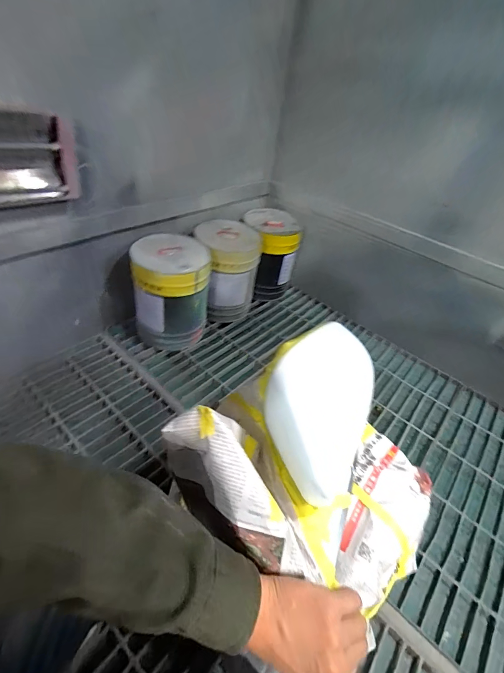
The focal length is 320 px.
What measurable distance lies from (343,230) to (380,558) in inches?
53.05

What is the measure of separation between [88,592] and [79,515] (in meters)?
0.056

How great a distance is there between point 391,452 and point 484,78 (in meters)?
1.101

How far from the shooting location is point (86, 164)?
31.83 inches

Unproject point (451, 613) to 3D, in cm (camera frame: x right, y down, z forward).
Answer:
(45.9, 63.8, 74.6)

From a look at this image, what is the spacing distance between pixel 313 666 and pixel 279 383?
24.8 centimetres

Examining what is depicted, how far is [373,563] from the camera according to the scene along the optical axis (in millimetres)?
383

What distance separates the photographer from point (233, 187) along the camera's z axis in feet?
4.480

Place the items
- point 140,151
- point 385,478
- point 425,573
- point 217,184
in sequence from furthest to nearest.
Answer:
point 217,184, point 140,151, point 425,573, point 385,478

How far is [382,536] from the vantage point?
0.413 metres

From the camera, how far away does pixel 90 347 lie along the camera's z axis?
1.162 metres

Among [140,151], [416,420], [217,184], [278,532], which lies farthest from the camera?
[217,184]

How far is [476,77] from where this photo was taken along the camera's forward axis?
36.64 inches

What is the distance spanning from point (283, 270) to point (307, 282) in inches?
9.60

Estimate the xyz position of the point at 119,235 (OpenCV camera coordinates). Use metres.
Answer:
(-0.447, -0.339, 1.089)

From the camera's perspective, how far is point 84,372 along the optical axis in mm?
1098

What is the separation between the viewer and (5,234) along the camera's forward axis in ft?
2.656

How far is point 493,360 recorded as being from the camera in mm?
1195

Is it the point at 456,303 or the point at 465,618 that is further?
the point at 456,303

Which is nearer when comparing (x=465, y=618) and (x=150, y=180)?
(x=465, y=618)

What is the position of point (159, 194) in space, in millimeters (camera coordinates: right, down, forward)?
(-312, -478, 1090)

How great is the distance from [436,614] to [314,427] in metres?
0.722

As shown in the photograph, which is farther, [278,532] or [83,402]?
[83,402]
